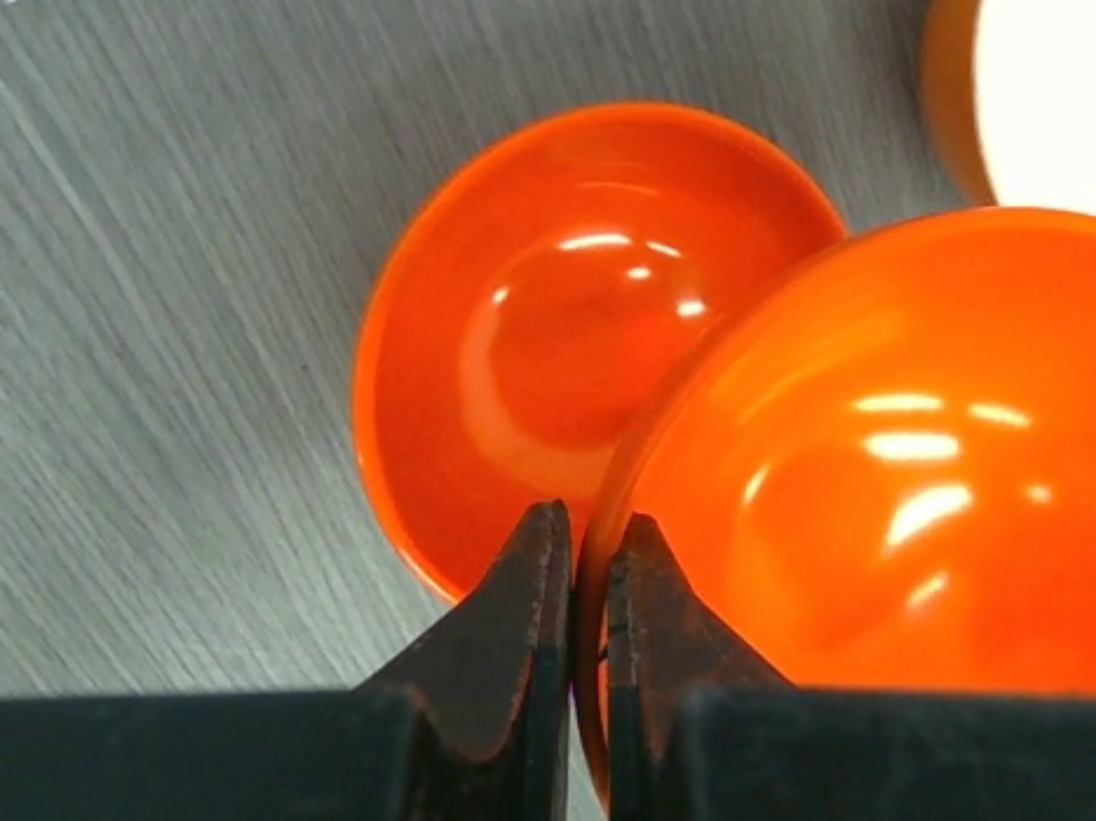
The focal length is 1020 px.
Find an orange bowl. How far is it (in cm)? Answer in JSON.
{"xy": [625, 221], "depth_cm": 21.9}
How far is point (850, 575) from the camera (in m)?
0.167
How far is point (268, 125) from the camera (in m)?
0.219
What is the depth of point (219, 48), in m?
0.211
